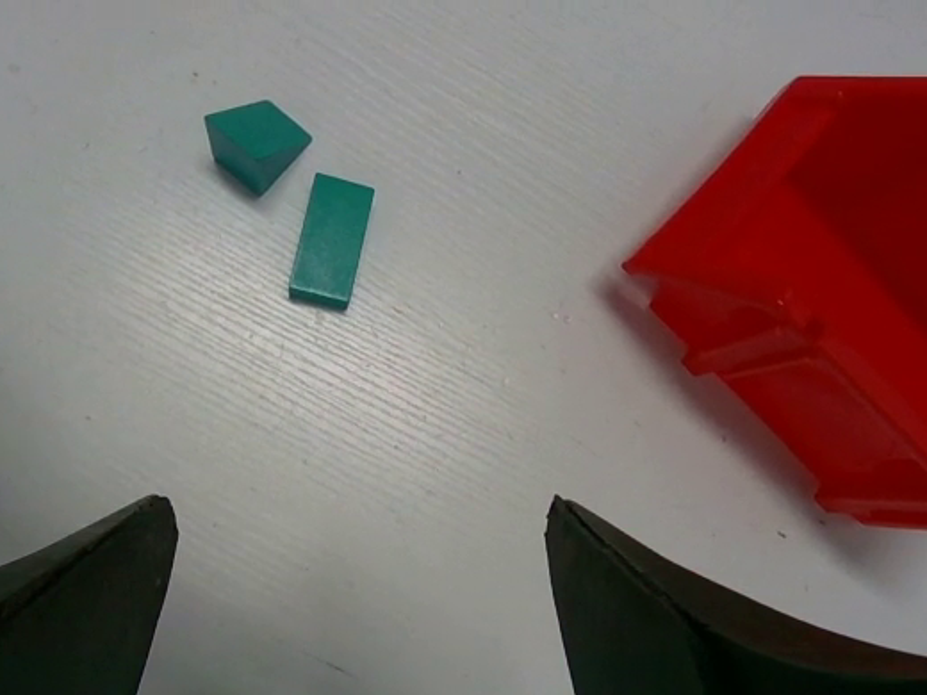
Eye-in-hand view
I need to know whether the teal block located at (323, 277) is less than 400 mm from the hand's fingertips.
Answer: yes
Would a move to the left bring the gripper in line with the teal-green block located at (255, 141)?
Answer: yes
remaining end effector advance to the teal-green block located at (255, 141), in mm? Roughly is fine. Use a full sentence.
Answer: Ignoring sideways offset, the teal-green block located at (255, 141) is ahead of the fingertips along the gripper's pointing direction by 172 mm.
